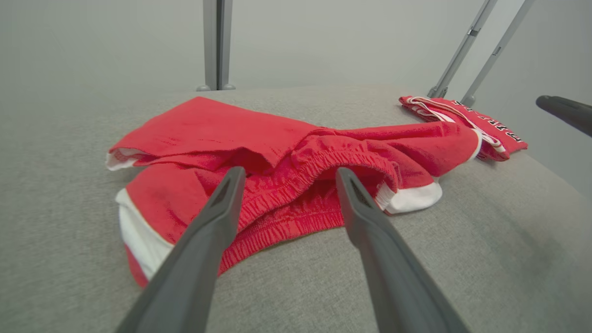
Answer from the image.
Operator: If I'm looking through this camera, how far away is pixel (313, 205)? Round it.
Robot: about 20 centimeters
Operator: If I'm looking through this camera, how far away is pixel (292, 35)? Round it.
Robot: about 65 centimeters
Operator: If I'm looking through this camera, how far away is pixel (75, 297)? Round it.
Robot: about 13 centimeters
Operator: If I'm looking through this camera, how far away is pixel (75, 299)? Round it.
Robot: about 13 centimeters
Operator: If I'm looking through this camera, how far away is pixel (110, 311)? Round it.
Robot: about 13 centimeters
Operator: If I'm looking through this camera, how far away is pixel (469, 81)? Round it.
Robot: about 93 centimeters
